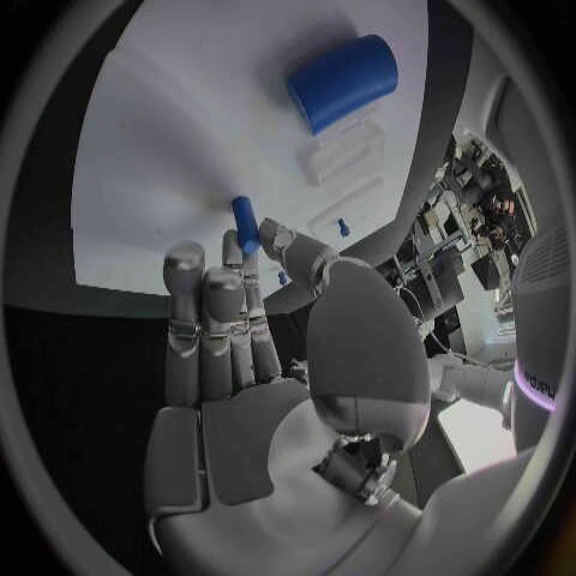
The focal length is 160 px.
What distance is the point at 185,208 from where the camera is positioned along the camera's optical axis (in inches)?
4.62

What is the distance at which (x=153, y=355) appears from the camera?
0.270 meters

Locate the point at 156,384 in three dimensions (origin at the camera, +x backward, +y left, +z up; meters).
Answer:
(-0.261, 0.272, -0.168)

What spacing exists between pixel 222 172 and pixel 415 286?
148.8 cm

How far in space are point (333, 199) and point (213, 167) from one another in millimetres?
140

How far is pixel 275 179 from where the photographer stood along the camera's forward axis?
0.133m

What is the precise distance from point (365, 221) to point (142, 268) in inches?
13.19

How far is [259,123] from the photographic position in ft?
0.283

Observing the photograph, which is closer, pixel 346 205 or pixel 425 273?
pixel 346 205

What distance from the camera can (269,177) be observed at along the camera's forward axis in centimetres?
12.8

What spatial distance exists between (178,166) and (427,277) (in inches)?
58.63

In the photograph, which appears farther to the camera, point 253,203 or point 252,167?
point 253,203

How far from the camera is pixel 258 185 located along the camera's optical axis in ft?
0.433

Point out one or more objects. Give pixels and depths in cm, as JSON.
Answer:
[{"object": "small blue peg", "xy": [245, 223], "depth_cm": 11.7}]

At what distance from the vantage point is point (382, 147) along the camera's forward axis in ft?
0.412

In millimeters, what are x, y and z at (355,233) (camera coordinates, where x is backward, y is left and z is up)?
(-285, -138, 82)

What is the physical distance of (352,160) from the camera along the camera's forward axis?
134 mm

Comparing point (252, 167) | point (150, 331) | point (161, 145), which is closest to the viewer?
point (161, 145)
